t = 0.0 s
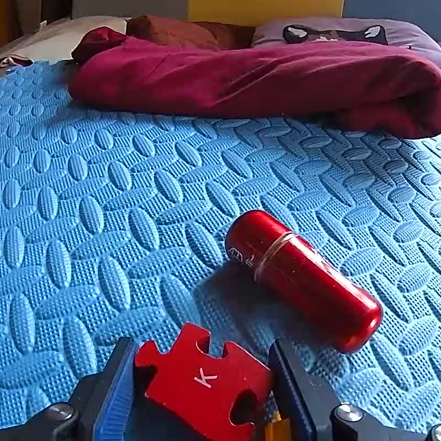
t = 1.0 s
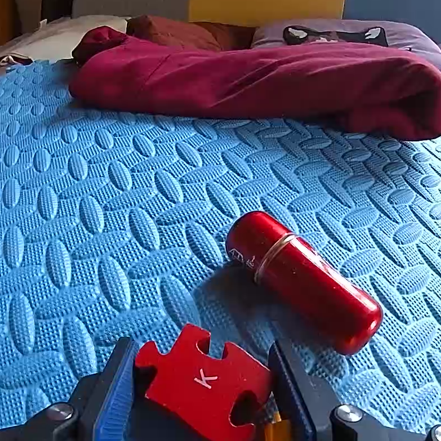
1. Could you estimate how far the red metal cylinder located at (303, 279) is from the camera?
12.4 cm
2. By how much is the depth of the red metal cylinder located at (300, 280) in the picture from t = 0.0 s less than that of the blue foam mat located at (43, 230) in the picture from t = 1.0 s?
4.3 cm
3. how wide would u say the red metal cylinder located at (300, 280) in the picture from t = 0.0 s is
2.3 cm
